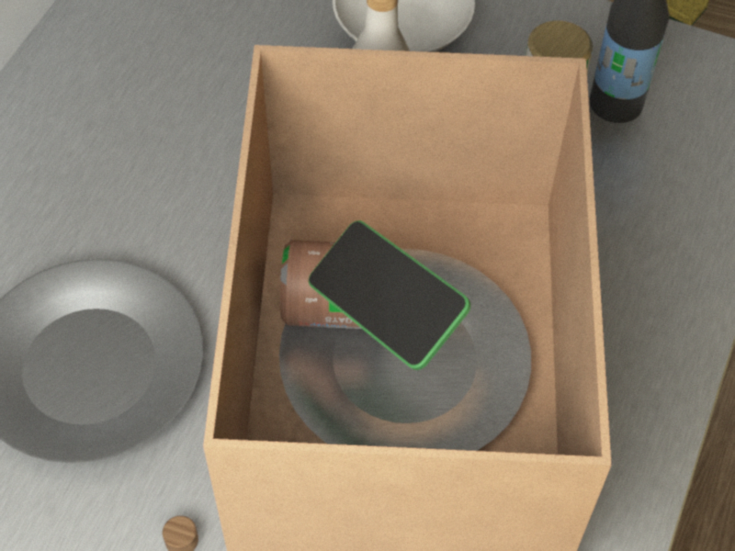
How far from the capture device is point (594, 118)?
1.403 m

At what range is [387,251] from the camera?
1.135 meters

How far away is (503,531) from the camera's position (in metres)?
1.053

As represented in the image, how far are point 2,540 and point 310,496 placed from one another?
309mm

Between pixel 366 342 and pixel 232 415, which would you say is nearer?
pixel 232 415

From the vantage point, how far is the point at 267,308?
4.142 feet

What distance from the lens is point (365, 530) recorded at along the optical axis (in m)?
1.066

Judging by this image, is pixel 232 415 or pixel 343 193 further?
pixel 343 193

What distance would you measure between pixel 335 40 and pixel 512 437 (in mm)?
529

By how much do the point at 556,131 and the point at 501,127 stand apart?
5.4cm

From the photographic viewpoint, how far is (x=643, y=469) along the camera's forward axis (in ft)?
3.855

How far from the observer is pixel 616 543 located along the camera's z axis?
3.728 ft

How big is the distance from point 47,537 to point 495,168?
55.6cm

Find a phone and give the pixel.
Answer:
(390,294)

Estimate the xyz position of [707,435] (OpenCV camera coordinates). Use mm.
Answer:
(585, 275, 2198)

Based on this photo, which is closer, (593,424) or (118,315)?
(593,424)

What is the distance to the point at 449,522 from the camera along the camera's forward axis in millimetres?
1044

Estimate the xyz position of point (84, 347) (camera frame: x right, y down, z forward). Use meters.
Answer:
(-0.273, 0.070, 1.235)
